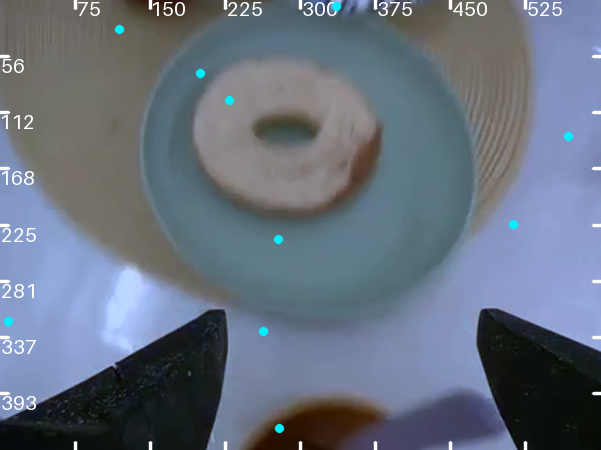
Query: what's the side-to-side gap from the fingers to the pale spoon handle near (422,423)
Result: 2.5 centimetres to the right, approximately.
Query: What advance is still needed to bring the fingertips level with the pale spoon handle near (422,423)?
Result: The pale spoon handle near (422,423): 2.3 centimetres.
